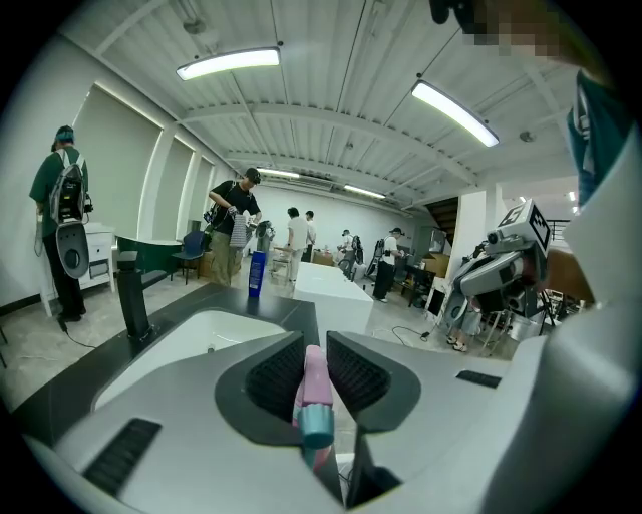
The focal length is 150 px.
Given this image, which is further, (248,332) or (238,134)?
(238,134)

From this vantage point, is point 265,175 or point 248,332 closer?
point 248,332

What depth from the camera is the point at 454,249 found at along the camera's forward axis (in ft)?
9.130

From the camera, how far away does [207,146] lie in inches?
111.09

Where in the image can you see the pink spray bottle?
(313, 387)

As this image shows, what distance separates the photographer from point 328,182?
4301 mm

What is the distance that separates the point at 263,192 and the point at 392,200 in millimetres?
4234

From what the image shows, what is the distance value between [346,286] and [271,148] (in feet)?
12.088

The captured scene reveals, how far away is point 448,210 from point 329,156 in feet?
12.258

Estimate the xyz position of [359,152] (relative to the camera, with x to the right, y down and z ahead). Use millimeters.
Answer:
(869, -2273, 2844)

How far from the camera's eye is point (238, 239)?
5.453 feet

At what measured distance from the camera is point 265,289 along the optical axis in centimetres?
274.3

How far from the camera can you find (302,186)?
4.519 metres

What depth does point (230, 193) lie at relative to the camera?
1.666 meters

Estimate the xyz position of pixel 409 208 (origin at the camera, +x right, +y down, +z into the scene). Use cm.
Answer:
(310.4, -167.5, 463.6)

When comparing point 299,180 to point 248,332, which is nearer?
point 248,332

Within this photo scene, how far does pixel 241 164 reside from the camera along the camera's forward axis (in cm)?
407.3

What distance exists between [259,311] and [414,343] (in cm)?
215.2
